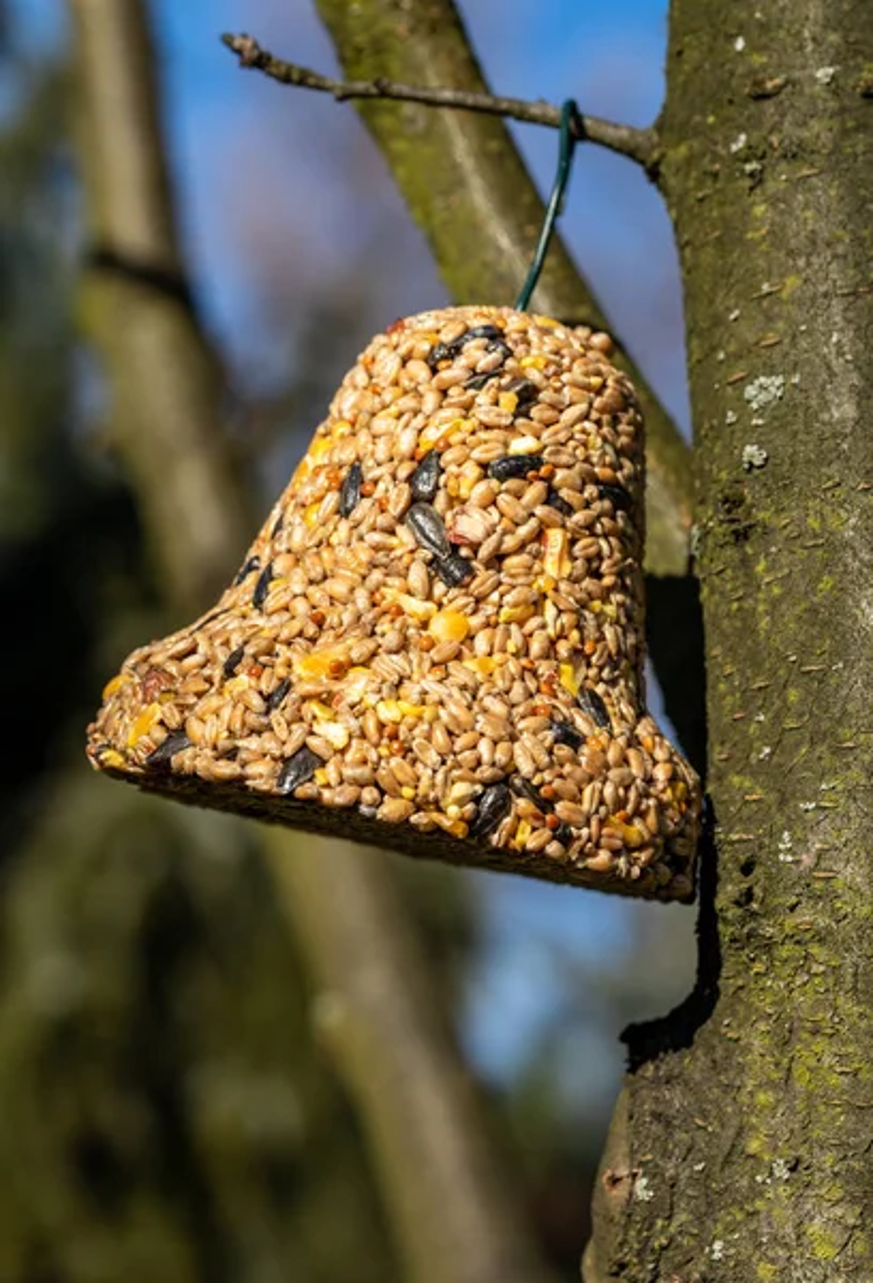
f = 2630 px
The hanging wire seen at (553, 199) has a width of 3 mm.
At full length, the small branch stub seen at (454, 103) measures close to 93 mm.
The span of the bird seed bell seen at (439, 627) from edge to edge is 99 mm.
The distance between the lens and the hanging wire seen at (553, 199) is 539 mm.
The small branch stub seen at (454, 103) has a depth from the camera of 546 mm.
